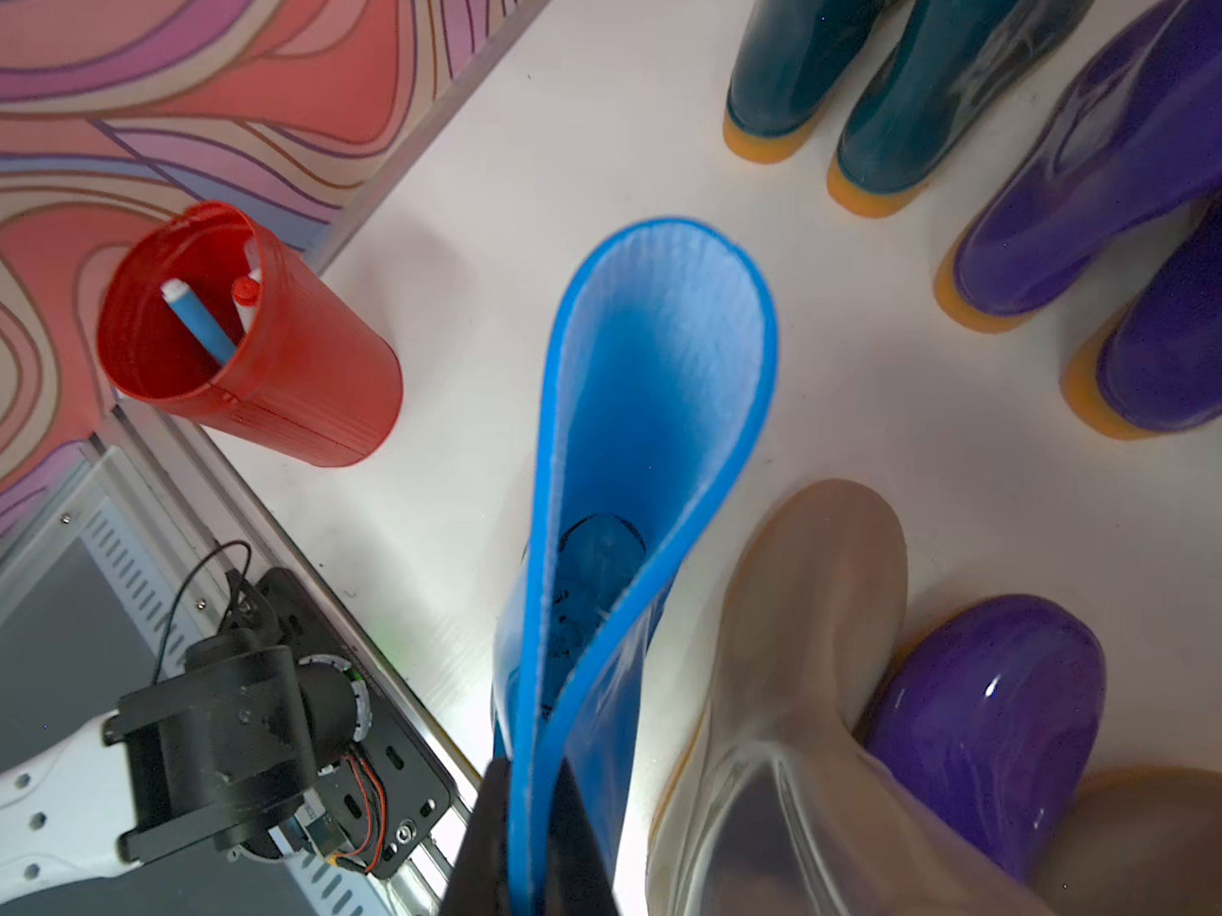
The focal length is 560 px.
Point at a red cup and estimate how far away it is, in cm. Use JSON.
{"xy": [306, 393], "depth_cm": 32.7}
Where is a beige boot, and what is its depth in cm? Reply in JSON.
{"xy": [1186, 870], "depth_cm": 24.4}
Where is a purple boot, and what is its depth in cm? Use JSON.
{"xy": [984, 726], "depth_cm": 25.9}
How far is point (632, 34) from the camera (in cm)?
43.8
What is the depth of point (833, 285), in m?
0.37
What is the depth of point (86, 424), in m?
0.47
